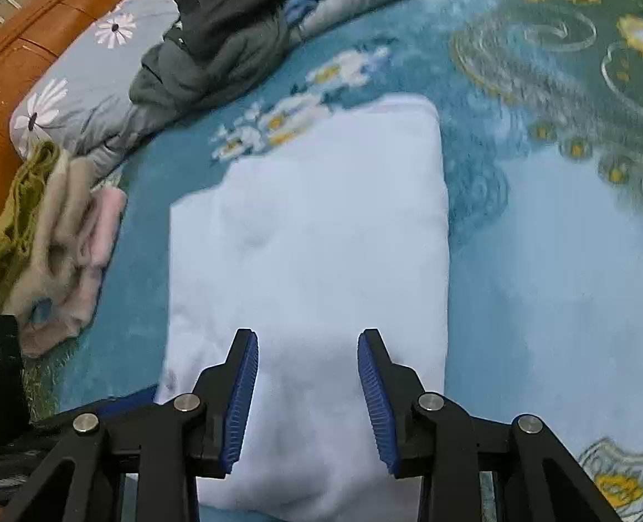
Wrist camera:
Can you tell how far pixel (91, 282) is from the camera? No need to be exact.
Answer:
Roughly 359 mm.
Distance from camera to pixel (86, 254): does it exceed 600 mm?
Answer:
Nope
How much extra distance from the camera does pixel (60, 269) have compared with pixel (308, 363)? No need to be exact.
Answer:
162 mm.
Pixel (412, 190) or pixel (158, 124), which one's closer?
Answer:
That would be pixel (412, 190).
Distance from pixel (308, 363) to pixel (366, 287)? No need to be exact.
Answer:
43 mm or so.
